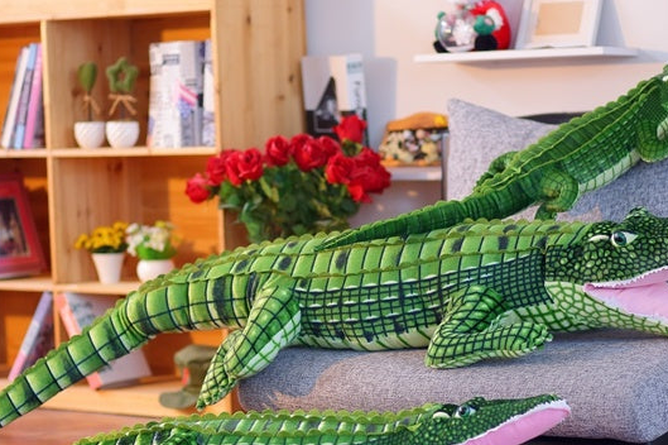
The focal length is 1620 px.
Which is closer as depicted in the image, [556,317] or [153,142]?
[556,317]

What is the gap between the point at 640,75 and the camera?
174 inches

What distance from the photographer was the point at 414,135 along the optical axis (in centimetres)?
474

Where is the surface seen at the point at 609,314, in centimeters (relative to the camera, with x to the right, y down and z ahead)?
(58, 19, 344)

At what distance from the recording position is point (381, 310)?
360 cm

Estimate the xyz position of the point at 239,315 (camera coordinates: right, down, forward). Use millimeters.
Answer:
(-219, 215, 3758)

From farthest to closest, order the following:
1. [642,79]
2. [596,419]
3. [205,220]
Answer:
[205,220], [642,79], [596,419]

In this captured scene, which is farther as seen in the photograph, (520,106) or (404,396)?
(520,106)

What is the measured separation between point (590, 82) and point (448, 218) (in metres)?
1.01

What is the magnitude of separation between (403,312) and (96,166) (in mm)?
1887

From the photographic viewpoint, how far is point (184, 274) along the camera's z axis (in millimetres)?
3866

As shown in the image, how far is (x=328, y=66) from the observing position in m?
4.83

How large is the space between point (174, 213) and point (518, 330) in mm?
2155

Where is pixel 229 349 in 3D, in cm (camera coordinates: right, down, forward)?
(-24, 29, 364)

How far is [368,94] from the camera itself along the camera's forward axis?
4885 millimetres

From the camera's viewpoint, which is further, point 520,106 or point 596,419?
point 520,106

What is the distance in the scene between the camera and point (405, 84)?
4813mm

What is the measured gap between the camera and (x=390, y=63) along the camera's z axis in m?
4.84

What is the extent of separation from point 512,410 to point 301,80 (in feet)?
6.71

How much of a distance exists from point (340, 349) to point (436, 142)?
3.77ft

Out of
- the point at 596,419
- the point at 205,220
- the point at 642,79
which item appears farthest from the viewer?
the point at 205,220

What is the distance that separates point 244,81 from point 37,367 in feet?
4.14

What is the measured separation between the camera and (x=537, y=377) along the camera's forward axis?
3.32 metres
